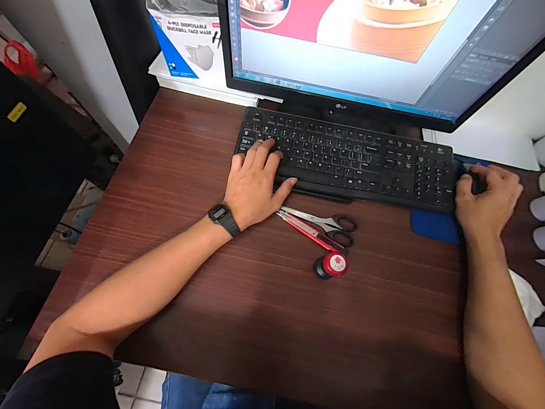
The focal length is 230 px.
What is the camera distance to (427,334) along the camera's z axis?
0.383 m

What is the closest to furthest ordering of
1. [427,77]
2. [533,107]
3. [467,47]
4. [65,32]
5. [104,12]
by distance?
1. [467,47]
2. [427,77]
3. [104,12]
4. [65,32]
5. [533,107]

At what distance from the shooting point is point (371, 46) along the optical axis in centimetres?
33.2

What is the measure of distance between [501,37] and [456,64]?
0.047 metres

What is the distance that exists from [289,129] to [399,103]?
20.0 centimetres

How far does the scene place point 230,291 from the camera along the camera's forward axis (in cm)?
38.0

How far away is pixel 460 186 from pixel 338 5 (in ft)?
1.262

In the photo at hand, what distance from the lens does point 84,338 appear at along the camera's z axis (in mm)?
277

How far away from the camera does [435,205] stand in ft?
1.461

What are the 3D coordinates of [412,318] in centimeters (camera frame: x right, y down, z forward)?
(24.0, 19.7, 39.3)

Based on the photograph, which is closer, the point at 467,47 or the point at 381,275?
the point at 467,47

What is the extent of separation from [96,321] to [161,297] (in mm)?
75

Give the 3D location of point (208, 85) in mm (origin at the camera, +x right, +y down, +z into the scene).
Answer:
(-136, -253, 485)

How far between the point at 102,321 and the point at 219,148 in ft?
1.123

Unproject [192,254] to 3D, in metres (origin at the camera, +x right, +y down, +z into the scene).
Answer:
(-0.121, 0.076, 0.347)

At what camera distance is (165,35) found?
1.296 ft

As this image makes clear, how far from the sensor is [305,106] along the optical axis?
513 mm

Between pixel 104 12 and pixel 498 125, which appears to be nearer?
pixel 104 12

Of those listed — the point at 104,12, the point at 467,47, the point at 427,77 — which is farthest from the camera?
the point at 104,12

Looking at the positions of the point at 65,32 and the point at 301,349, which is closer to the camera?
the point at 301,349

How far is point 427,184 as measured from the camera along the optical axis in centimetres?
45.2

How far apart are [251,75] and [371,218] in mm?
344

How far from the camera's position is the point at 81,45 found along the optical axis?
492 mm
